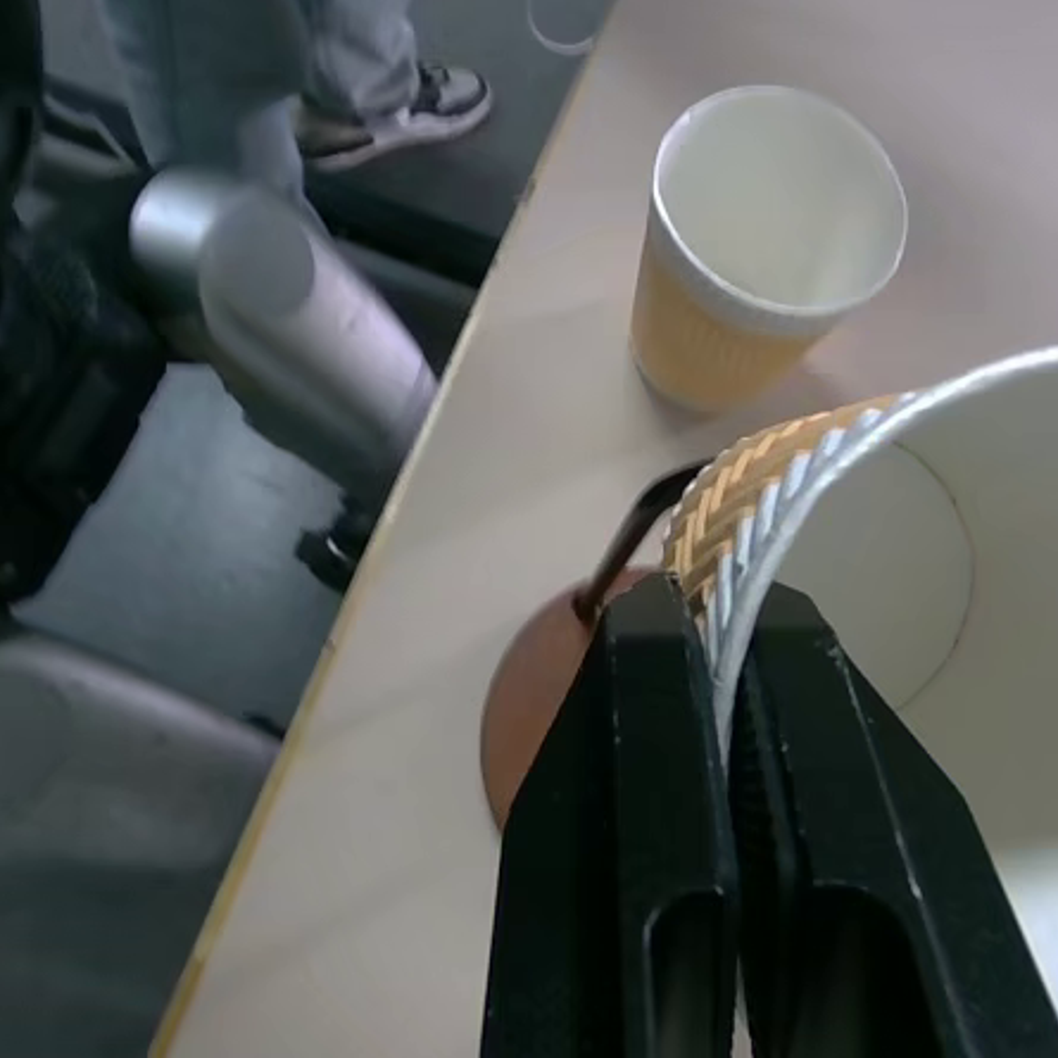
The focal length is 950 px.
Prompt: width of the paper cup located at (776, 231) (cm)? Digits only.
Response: 7.1

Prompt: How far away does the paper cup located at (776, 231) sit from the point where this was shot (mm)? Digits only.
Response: 316

